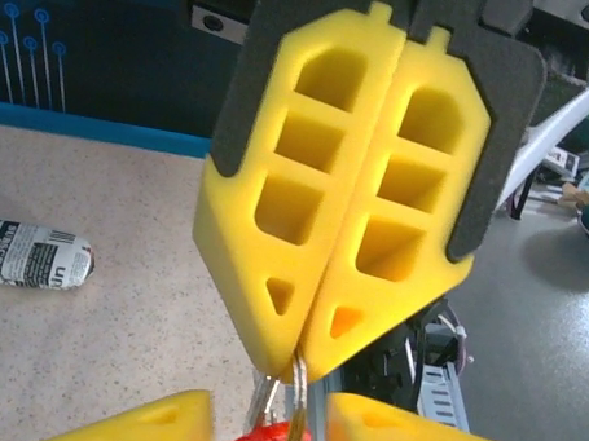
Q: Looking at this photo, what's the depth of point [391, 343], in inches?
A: 18.9
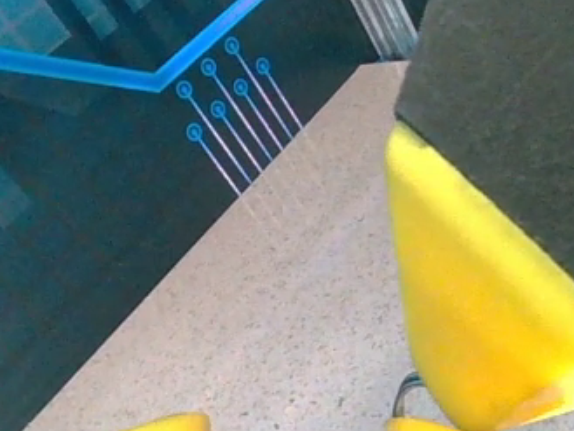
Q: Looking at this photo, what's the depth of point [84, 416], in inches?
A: 22.0
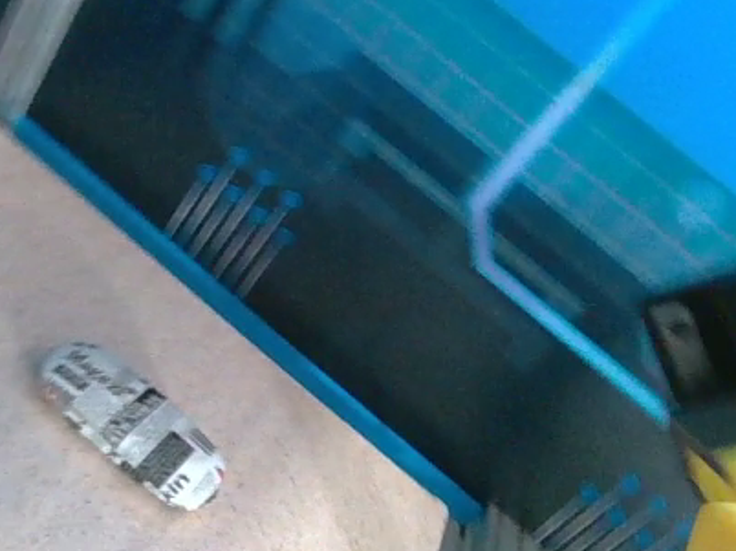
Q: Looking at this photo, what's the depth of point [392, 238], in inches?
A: 29.3
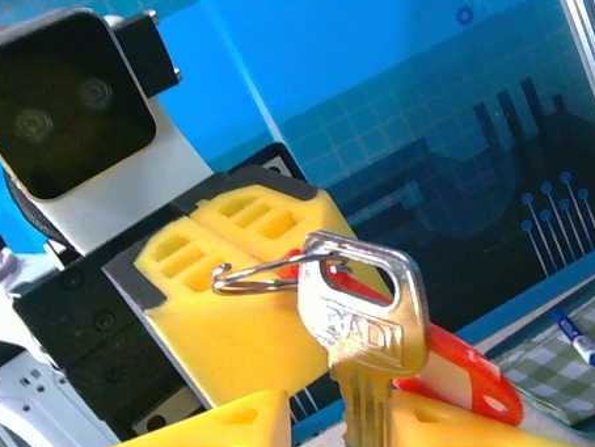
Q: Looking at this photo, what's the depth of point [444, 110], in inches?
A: 29.7
